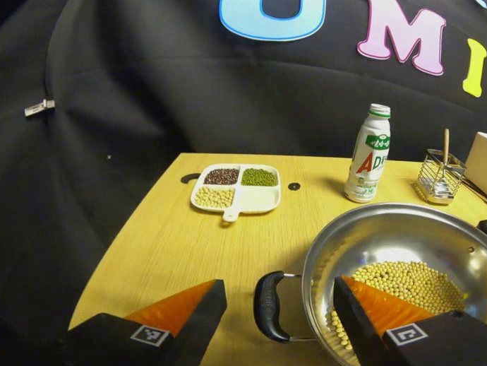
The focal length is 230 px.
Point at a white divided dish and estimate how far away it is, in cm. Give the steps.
Pixel: (256, 200)
Edge pixels: (191, 192), (280, 192)
Span in pixels = 280 − 191 = 89 px
Actual span ≈ 16.0 cm
Distance = focal length × actual span ÷ span in pixels = 230 × 16.0 ÷ 89 = 41.3 cm
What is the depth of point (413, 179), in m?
0.50
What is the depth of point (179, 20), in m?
0.39
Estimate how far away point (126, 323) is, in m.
0.07
